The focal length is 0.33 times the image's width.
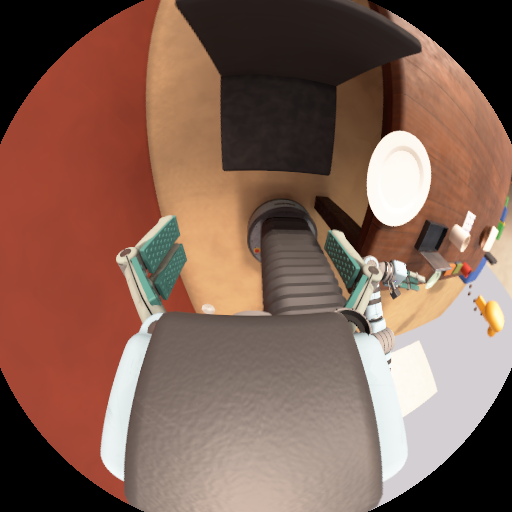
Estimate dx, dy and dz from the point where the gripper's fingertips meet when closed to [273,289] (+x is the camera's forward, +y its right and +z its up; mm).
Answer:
(468, 65, -136)

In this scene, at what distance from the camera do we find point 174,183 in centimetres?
110.1

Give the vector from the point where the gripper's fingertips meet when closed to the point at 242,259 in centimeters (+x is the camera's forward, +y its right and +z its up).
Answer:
(142.3, -12.3, -4.7)

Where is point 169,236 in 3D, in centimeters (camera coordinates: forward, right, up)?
(11.0, -6.2, 1.4)

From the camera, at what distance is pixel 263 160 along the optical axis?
0.614m

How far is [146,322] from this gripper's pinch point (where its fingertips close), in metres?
0.101

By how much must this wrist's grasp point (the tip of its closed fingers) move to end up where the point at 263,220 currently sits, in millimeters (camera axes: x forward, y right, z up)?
(921, 49, 211)

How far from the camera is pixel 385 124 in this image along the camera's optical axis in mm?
329

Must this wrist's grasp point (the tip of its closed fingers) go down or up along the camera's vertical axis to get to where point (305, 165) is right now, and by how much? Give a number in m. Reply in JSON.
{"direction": "up", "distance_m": 0.369}

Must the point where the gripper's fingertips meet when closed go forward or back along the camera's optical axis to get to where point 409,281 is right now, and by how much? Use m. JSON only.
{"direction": "forward", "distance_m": 0.272}

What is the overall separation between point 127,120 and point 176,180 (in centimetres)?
61.2

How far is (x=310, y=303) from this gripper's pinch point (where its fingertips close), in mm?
460

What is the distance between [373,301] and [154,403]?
1.732 feet

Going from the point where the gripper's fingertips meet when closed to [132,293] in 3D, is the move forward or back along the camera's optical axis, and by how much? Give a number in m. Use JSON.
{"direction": "back", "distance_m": 0.071}

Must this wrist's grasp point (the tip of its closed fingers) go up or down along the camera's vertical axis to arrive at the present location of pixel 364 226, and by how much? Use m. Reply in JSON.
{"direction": "up", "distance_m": 0.107}

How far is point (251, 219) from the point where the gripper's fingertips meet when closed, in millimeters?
1061

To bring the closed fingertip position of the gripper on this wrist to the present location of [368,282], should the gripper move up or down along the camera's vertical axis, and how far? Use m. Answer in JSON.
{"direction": "down", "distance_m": 0.029}

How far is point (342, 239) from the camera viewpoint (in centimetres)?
11.4

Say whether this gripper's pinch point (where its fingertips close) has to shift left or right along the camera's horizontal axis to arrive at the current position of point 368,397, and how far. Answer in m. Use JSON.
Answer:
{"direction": "right", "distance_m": 0.016}
